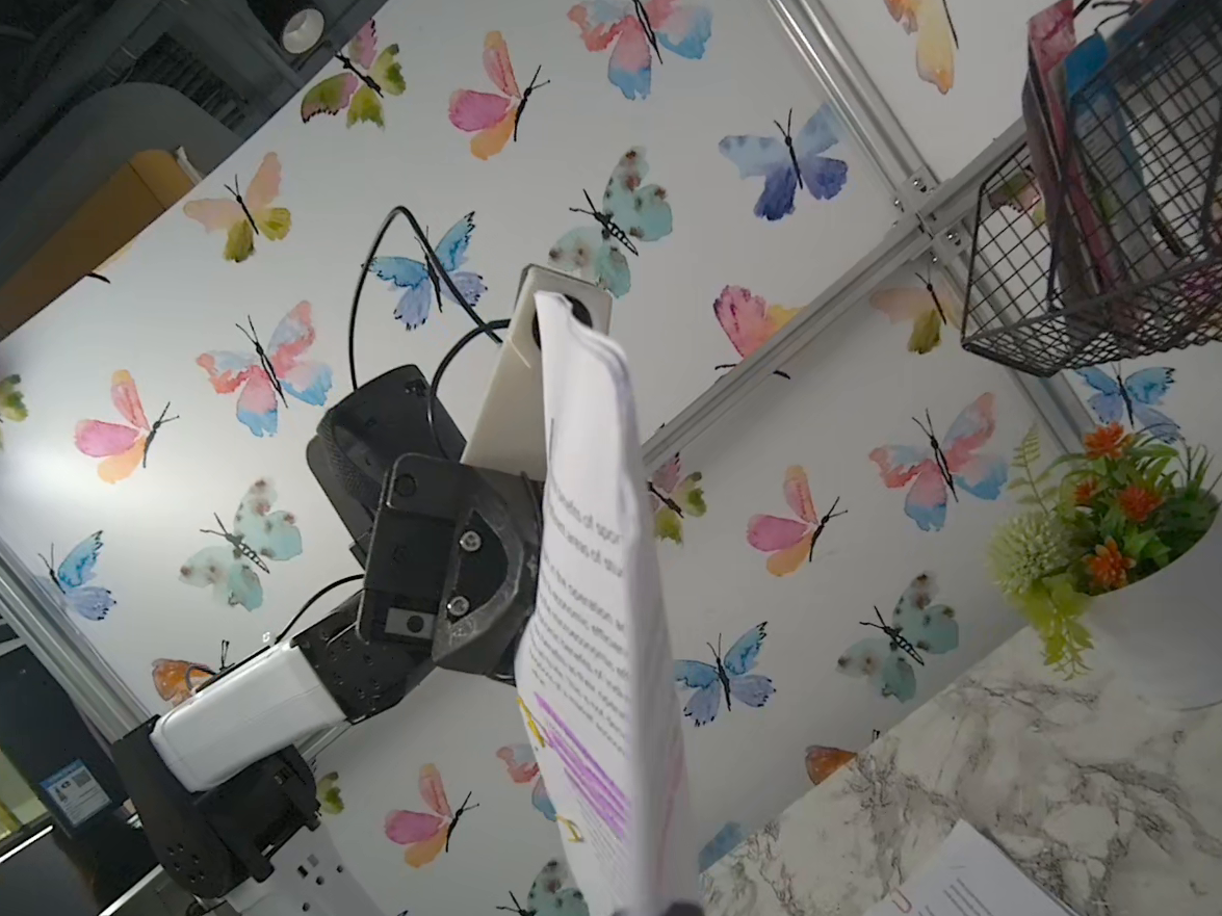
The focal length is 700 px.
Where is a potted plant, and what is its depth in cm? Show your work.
Position in the image: (1120, 565)
Edges: (1113, 666), (1170, 445)
Span in pixels = √((1170 − 1113)² + (666 − 445)²) = 228 px
Physical span ≈ 15.3 cm
Depth = focal length × physical span / span in pixels = 700 × 15.3 / 228 = 47.0 cm
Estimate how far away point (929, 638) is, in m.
0.811
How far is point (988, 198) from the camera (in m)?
0.655
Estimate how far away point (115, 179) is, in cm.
201.4
